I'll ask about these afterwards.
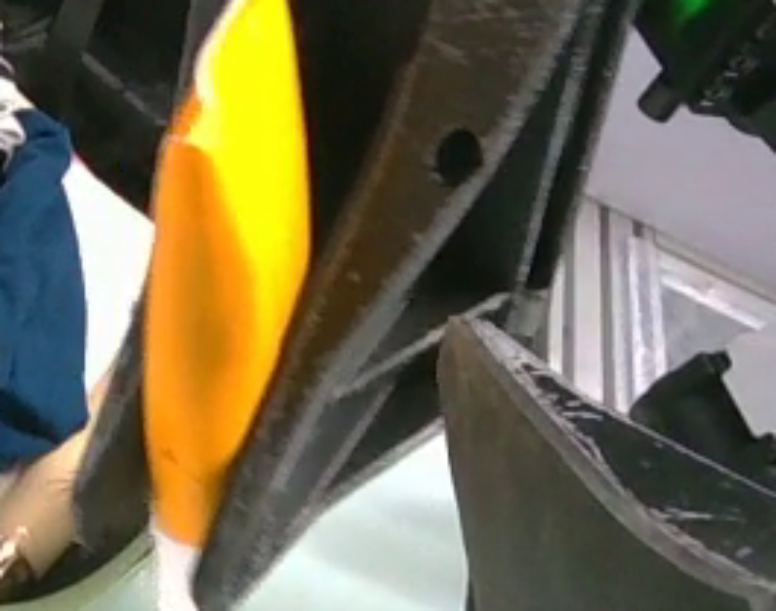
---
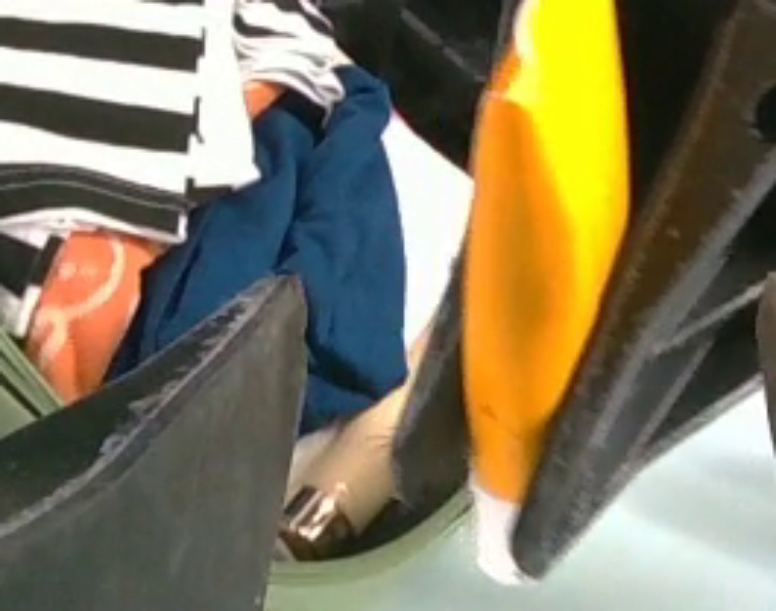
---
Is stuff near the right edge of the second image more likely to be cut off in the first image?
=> no
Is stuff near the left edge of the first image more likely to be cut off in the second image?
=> no
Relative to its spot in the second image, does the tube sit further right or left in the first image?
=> left
